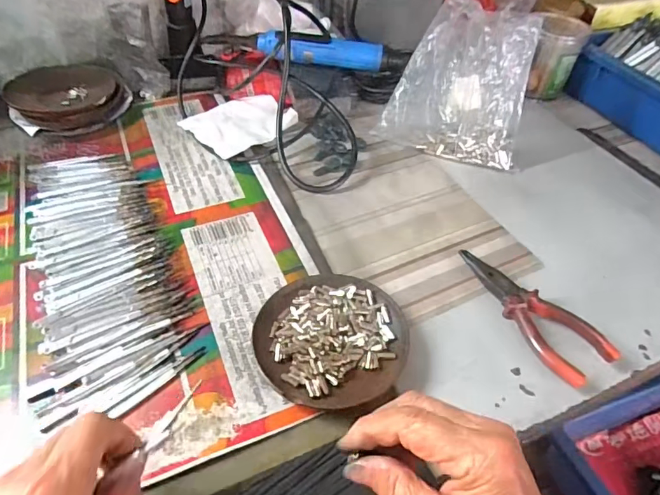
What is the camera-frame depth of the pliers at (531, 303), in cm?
39.7
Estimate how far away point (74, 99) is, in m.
0.55
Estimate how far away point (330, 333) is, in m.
0.35
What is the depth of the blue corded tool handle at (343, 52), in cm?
61.4
